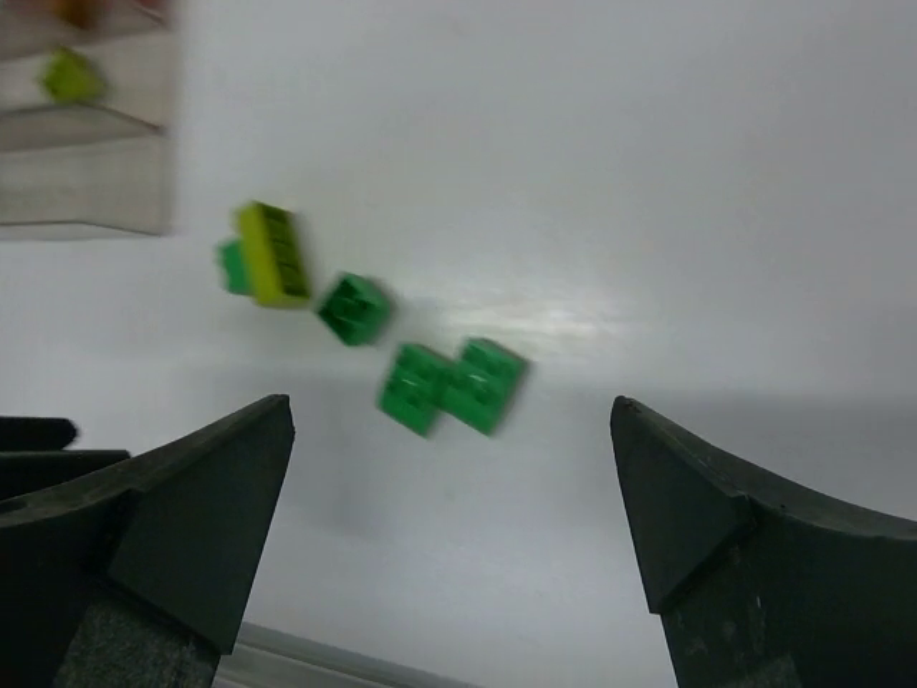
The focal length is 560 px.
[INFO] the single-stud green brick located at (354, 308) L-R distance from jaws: 6.3 cm to the left
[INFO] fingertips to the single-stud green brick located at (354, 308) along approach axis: 14.2 cm
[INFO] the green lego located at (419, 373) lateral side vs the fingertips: Left
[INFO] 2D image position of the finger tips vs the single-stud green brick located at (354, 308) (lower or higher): Lower
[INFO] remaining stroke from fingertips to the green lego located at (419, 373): 10.3 cm
